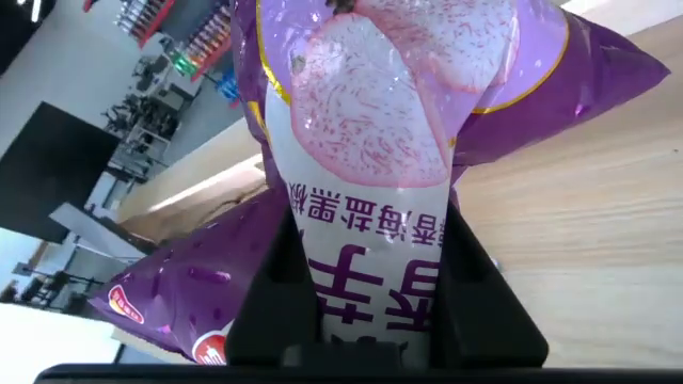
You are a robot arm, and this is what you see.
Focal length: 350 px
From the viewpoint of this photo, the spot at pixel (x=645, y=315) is 317 mm away.
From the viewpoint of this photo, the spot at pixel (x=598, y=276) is 353 mm away.
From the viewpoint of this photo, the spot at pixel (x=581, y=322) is 346 mm away.
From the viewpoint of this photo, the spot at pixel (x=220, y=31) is 2748 mm away.
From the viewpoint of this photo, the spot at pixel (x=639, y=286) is 328 mm away.
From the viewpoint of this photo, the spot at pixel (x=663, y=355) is 299 mm away.
